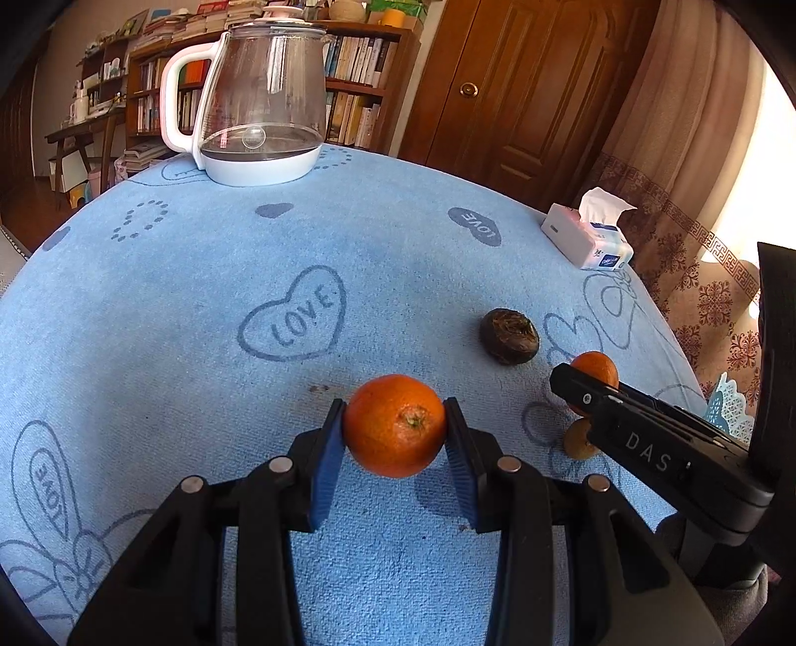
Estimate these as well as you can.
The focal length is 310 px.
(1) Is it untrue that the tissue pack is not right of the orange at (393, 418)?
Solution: yes
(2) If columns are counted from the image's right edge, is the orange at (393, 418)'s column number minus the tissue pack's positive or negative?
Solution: positive
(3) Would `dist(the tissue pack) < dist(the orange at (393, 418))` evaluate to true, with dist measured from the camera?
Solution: no
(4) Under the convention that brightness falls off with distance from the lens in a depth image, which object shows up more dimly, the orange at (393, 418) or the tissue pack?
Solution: the tissue pack
